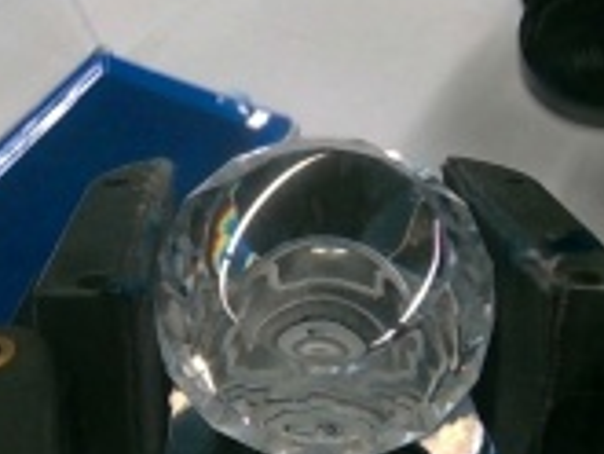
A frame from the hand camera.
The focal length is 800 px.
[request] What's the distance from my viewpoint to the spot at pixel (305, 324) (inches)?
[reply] The camera is 3.6 inches from the spot at pixel (305, 324).
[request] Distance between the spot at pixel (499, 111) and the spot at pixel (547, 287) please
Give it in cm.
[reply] roughly 24.2 centimetres
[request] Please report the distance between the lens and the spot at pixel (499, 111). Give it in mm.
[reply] It's about 312 millimetres away.
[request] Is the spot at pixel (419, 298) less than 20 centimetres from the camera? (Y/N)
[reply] Y.
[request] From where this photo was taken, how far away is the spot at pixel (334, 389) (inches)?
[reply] Somewhere near 3.5 inches.
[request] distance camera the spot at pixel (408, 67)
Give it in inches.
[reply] Estimated at 12.9 inches.
